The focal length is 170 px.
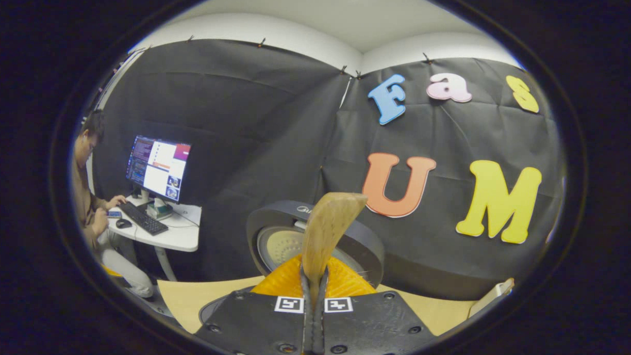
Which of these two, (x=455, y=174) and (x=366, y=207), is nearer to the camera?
(x=455, y=174)

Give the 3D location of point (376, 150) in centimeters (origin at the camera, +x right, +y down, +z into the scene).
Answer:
(30.8, -15.4, 79.0)

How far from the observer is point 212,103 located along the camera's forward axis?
826 mm

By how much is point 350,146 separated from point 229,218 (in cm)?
84.5

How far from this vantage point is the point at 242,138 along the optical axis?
86.7cm

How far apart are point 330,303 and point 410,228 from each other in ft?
2.028

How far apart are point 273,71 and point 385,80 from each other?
30.11 inches

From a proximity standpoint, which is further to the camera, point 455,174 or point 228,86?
point 228,86

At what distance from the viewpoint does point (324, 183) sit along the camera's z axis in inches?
38.31

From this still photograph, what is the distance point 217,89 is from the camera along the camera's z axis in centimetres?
81.6

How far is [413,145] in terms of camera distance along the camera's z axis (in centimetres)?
63.0

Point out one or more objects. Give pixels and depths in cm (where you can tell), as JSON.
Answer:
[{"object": "person", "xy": [87, 196]}, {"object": "handle", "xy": [327, 228], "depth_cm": 9.7}, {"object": "lid", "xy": [288, 242]}]

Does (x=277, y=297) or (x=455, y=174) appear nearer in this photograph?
(x=277, y=297)

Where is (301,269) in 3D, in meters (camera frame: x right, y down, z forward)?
(-0.011, 0.077, 0.104)

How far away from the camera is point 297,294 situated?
0.238 feet

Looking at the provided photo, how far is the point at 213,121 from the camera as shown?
839 mm

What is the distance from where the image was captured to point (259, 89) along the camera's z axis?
87.5cm

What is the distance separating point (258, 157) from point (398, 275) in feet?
3.174
